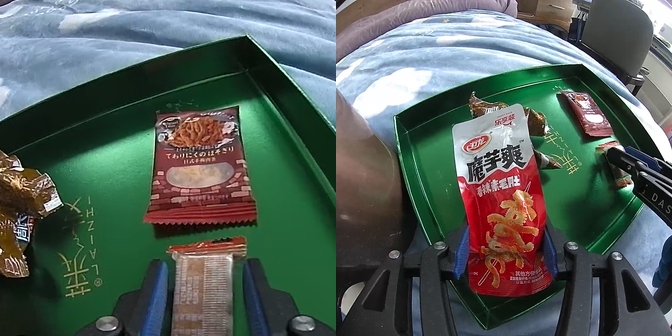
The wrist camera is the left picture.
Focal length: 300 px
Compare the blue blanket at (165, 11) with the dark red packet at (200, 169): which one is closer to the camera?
Pretty sure it's the dark red packet.
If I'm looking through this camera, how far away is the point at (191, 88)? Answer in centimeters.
Approximately 22.2 centimeters.
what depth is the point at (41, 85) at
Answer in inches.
Close to 11.2 inches.
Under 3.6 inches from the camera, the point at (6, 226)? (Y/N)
N
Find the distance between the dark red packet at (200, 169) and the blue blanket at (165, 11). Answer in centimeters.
24.7 centimeters or so.
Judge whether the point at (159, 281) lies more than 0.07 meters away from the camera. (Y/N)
Y
